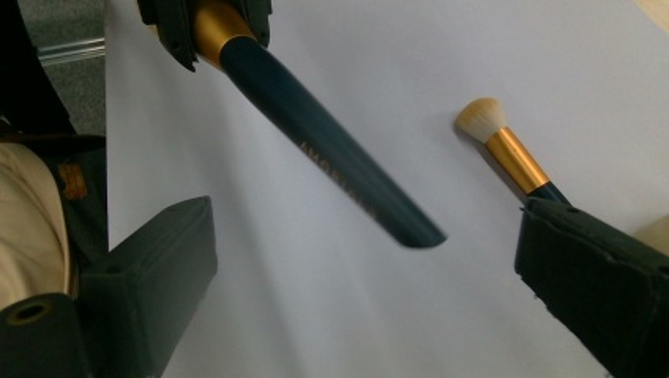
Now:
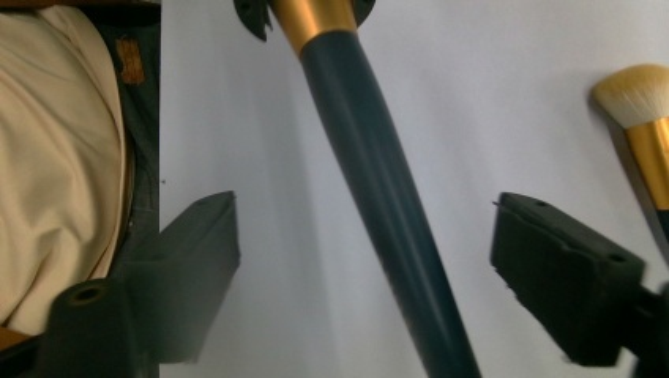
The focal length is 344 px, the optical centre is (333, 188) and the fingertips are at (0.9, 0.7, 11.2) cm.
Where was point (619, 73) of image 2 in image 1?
[465, 107]
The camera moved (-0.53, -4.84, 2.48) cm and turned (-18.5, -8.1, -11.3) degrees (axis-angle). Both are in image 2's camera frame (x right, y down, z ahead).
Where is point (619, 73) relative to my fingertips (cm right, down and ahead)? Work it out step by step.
Same point in image 1: (465, 107)
Lens distortion: small
With the camera's turn undone = (465, 107) rotated by (18.5, 8.1, 11.3) degrees = (577, 5)
Parallax in y = 5 - 73 = -68 px
Pixels from centre = 5 - 188 = -183 px
Depth = (focal length * move down - pixels from centre * move ahead) / parallax = (344 * (-4.84) - (-183) * 2.48) / (-68) = (-1664.96 - (-453.84)) / (-68) = -1211.12 / (-68) = 17.8 cm
Right of the camera = (x - centre x) * depth / focal length = (619 - 333) * 17.8 / 344 = 14.8 cm
Down from the camera = (y - centre y) * depth / focal length = (73 - 188) * 17.8 / 344 = -6.0 cm
Offset = (right, down, depth) - fingertips = (14.8, -6.0, 17.8) - (0.9, 0.7, 11.2) = (13.9, -6.7, 6.6) cm
Is that point where the fingertips would close? no
